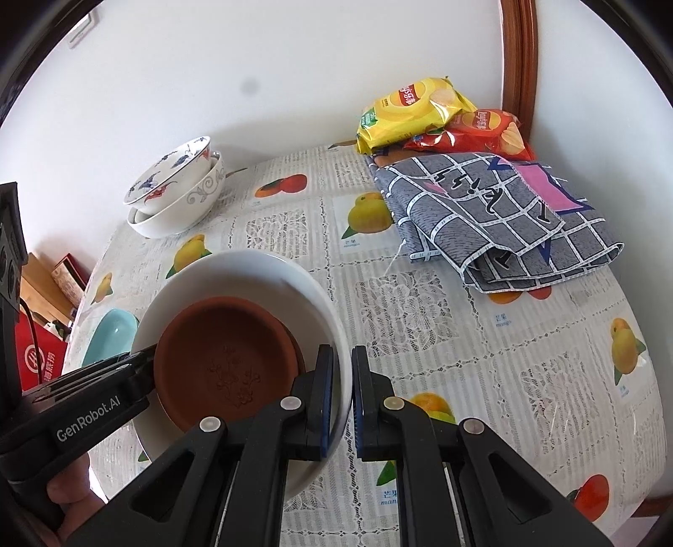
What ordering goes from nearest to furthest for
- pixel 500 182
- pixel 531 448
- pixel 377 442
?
pixel 377 442 → pixel 531 448 → pixel 500 182

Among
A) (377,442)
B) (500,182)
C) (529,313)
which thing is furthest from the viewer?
(500,182)

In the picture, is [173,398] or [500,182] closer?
[173,398]

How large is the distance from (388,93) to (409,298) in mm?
396

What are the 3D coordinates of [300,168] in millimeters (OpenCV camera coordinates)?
(-68, -194, 390)

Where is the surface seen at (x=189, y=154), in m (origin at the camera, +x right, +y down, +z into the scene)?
(-0.282, -0.246, 0.373)

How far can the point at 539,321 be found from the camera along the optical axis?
0.612 feet

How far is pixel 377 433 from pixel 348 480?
4.94 inches

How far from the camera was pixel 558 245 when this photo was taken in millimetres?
201

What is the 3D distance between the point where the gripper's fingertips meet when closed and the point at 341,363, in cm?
3.9

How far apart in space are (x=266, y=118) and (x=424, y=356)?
45.7cm

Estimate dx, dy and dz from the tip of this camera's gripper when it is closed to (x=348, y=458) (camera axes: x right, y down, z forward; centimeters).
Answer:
(0.4, 8.9, 3.0)

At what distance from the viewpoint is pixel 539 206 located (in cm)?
22.0

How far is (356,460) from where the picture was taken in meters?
0.158

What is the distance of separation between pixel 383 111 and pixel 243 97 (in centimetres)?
25.0

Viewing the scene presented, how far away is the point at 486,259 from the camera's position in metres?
0.205

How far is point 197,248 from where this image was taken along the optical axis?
308 mm

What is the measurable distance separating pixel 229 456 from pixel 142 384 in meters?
0.064

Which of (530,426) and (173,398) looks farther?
(530,426)

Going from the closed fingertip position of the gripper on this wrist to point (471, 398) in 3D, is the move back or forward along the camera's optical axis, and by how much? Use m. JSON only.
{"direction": "forward", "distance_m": 0.039}

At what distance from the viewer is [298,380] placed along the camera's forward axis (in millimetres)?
91

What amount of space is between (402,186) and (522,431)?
0.246 metres

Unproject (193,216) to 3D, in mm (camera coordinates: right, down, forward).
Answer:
(-217, -104, 326)

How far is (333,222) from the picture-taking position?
296 mm

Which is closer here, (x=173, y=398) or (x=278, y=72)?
(x=173, y=398)

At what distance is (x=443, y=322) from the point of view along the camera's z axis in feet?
0.679

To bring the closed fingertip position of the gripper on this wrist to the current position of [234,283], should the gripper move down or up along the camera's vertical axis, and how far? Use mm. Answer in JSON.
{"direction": "up", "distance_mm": 39}
